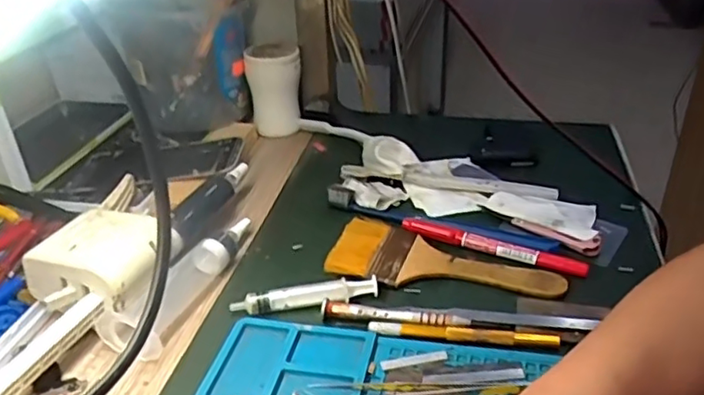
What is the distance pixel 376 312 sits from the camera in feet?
1.266

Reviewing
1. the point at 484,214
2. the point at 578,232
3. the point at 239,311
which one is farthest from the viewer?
the point at 484,214

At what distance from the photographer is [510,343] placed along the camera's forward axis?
14.25 inches

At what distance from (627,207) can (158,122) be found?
427 mm

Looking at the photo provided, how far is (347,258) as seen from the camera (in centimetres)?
43.2

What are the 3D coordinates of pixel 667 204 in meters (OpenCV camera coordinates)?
(0.532, 0.011, 1.002)

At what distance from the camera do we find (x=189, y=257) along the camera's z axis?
44.1cm

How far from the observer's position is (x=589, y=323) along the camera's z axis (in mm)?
371

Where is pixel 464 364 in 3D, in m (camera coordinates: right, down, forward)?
(0.066, 0.097, 0.353)

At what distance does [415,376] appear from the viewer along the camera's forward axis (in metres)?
0.345

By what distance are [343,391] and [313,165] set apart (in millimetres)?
269

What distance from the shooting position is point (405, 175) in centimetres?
52.5

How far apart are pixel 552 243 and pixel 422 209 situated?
11.1cm

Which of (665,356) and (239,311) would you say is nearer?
(665,356)

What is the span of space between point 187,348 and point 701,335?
0.287 metres

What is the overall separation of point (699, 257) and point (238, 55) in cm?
43.9

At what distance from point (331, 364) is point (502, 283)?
0.132m

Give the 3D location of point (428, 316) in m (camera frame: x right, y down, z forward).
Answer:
(0.048, 0.075, 0.381)

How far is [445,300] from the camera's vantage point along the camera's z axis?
0.402m

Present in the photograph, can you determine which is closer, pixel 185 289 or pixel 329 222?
pixel 185 289

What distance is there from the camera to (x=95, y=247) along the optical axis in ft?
1.280

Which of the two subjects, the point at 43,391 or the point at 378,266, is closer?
the point at 43,391

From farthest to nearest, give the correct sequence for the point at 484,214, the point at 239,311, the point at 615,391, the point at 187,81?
1. the point at 187,81
2. the point at 484,214
3. the point at 239,311
4. the point at 615,391
